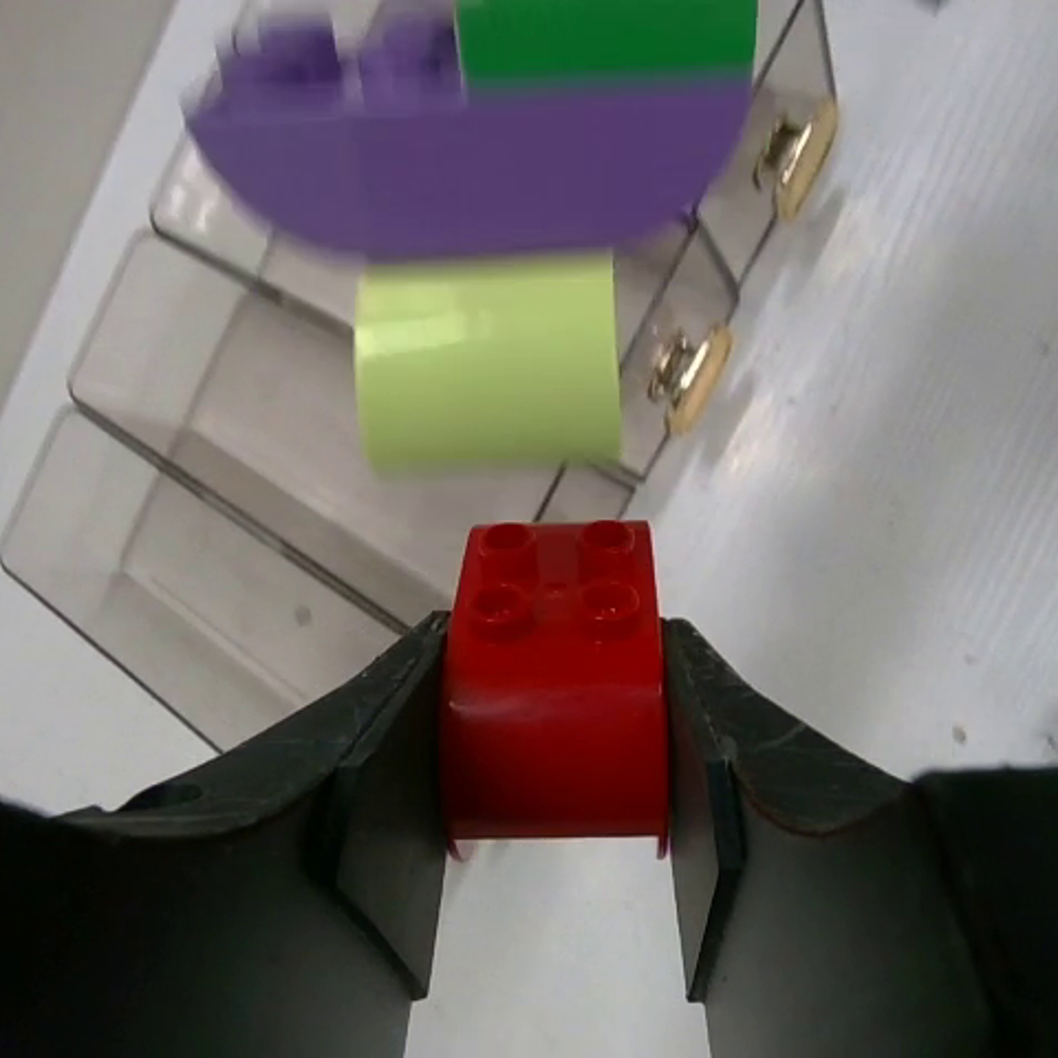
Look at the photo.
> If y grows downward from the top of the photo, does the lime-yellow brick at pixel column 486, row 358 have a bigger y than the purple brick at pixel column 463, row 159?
yes
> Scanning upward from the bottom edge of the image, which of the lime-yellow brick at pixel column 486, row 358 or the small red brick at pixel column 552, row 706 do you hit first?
the small red brick
